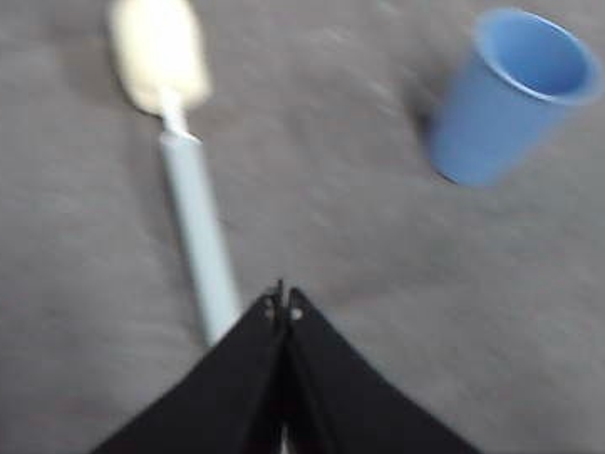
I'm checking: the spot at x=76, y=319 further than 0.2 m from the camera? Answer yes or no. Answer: Yes.
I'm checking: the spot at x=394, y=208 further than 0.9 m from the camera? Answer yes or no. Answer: No.
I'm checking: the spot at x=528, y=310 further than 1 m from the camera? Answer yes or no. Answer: No.
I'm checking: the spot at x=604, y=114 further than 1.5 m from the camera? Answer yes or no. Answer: No.
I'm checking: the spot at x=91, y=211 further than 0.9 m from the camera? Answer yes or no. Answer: No.
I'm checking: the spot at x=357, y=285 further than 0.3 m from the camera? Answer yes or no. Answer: Yes.
